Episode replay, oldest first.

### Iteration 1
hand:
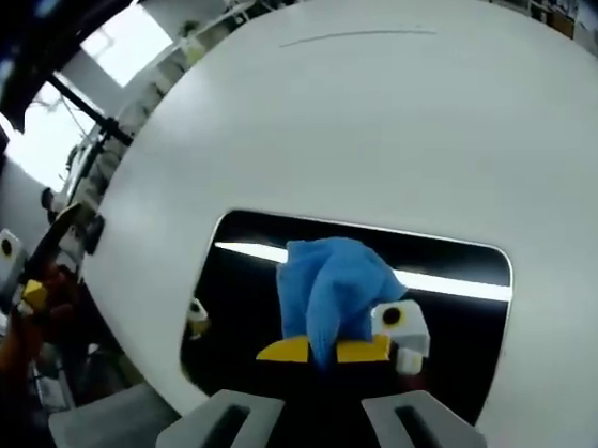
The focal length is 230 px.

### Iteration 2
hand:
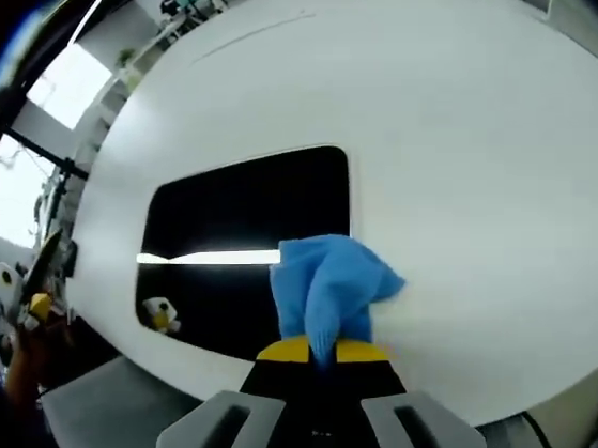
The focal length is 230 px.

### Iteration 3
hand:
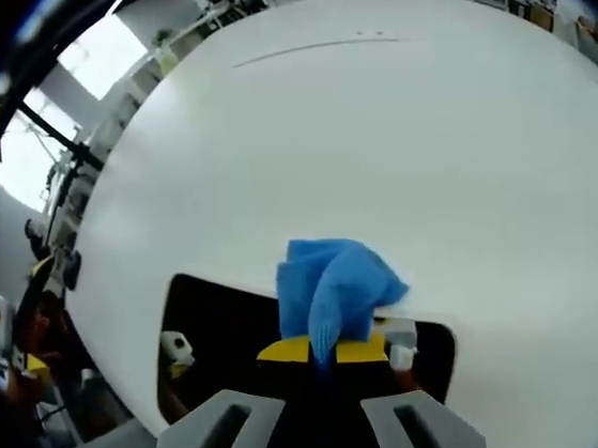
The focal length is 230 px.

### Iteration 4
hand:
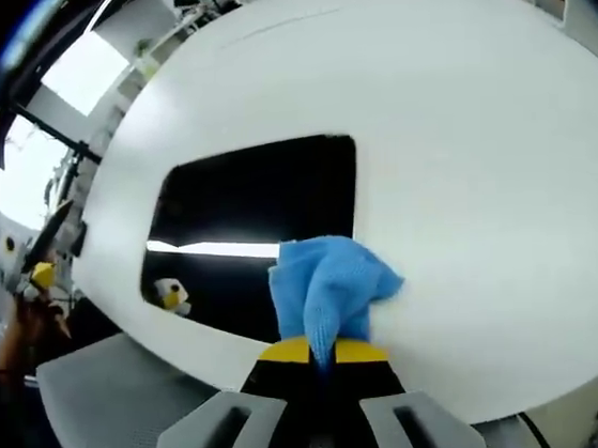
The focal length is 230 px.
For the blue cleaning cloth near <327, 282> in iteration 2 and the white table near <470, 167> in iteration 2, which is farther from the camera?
white table

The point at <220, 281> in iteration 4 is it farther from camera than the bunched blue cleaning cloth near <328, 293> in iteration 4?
yes

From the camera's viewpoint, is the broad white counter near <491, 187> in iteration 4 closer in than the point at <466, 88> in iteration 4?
yes

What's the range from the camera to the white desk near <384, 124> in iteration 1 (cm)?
17.6

